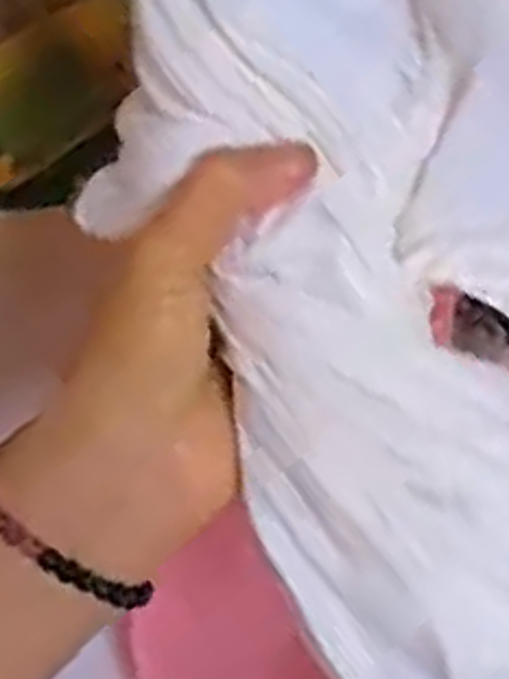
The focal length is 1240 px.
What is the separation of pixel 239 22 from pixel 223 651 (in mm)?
415

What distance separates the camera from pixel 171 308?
1.140ft

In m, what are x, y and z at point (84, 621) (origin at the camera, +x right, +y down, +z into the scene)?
(-0.047, 0.077, 0.361)

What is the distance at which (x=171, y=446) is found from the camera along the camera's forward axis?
356mm

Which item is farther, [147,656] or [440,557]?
[147,656]

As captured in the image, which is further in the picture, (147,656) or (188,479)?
(147,656)

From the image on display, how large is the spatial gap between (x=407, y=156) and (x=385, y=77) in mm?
24

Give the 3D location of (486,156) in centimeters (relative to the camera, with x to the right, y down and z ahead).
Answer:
(6.7, -5.3, 35.2)

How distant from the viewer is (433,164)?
1.157 ft

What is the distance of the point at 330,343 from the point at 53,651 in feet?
0.381

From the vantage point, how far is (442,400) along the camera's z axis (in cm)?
33.3

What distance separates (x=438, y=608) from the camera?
0.332m

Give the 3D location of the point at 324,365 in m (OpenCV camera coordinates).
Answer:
(0.019, 0.007, 0.338)

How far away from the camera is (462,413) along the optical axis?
33.3cm

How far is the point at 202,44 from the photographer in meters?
0.355

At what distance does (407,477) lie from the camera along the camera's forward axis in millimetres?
334

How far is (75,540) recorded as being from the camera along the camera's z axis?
1.164ft

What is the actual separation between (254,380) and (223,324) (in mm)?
18

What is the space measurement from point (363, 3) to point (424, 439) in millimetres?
129
